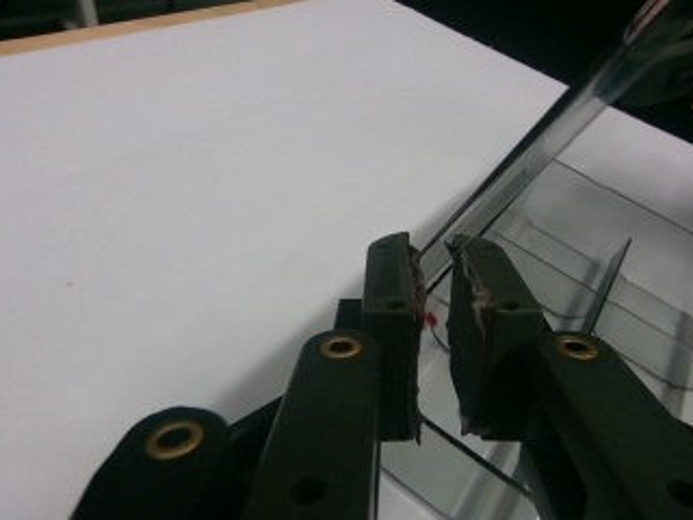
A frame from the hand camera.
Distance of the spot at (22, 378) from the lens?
17.0 centimeters.
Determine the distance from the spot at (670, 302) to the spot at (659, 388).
6.5 centimeters.
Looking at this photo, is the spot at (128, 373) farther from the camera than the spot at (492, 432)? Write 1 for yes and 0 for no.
1
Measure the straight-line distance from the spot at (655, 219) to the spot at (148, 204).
25.8 centimeters.
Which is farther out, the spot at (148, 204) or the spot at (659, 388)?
The spot at (148, 204).
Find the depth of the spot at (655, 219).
23.1 centimeters.
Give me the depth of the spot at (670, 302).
24.4 centimeters.
